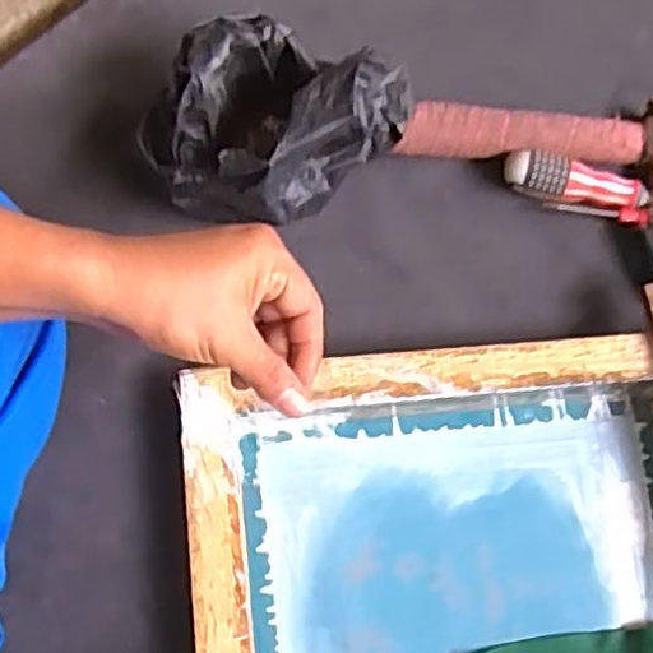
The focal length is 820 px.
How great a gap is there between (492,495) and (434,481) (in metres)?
0.04

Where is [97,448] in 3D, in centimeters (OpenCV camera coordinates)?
(-16.2, 9.0, 58.7)

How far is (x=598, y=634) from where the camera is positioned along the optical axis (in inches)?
20.86

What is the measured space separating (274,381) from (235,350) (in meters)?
0.03

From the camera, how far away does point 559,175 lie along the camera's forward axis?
0.65 m

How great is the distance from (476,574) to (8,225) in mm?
366

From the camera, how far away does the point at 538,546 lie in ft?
1.84

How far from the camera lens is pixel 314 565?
557mm

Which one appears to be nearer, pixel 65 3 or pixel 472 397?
pixel 472 397

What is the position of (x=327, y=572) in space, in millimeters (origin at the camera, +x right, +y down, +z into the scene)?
(1, 174, 557)

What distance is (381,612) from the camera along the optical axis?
54.5 cm

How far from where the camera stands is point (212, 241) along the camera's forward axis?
44.7 centimetres

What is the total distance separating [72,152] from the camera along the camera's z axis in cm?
65.2

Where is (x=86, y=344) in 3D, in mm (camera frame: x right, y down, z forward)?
(-172, 18, 611)

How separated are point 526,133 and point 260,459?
1.060ft

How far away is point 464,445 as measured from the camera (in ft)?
1.94

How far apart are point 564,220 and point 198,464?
1.111 ft

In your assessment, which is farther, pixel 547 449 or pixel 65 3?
pixel 65 3

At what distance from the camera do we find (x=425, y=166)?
0.67 meters

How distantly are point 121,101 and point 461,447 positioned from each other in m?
0.36
